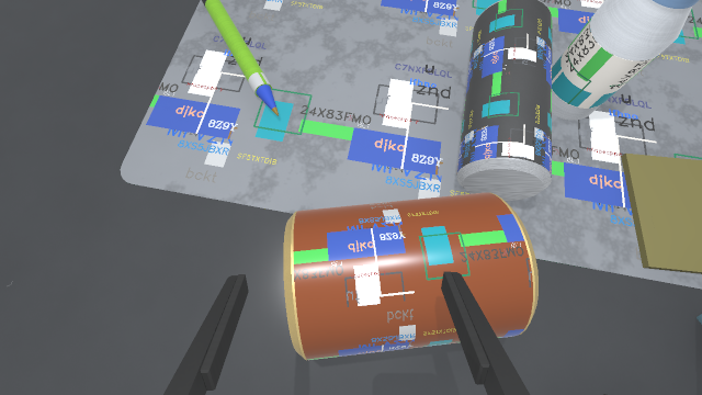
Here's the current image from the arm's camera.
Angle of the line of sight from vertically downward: 21°
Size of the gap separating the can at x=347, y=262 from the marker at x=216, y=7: 9.2 centimetres
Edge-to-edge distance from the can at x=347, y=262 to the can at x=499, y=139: 1.5 centimetres
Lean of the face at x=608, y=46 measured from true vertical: 0°
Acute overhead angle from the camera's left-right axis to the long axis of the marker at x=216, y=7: 60°
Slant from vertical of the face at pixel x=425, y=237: 76°
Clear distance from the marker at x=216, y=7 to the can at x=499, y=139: 13.0 centimetres
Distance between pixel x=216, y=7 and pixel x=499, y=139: 24.5 centimetres
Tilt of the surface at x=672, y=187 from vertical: 90°
